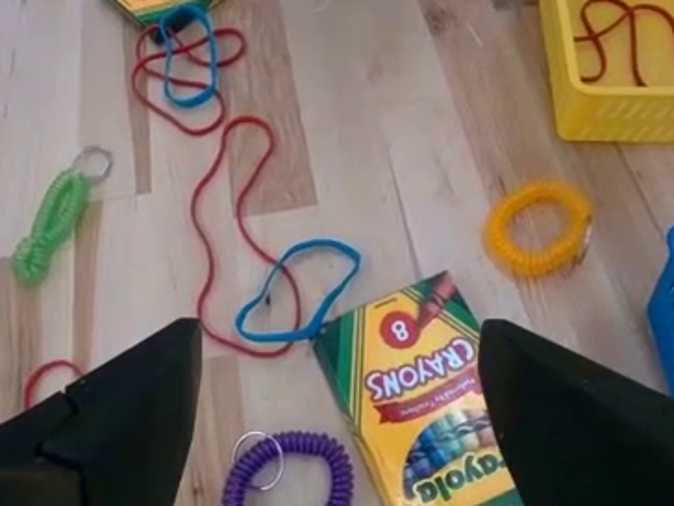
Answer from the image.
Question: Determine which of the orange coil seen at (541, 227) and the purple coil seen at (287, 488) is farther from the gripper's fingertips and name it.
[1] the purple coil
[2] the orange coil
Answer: [2] the orange coil

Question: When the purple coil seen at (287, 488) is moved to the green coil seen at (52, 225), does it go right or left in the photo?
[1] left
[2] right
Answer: [1] left

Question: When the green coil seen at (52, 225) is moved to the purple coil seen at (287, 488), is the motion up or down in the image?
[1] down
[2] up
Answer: [1] down

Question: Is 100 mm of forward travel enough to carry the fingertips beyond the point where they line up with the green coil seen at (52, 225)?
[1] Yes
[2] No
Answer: [2] No

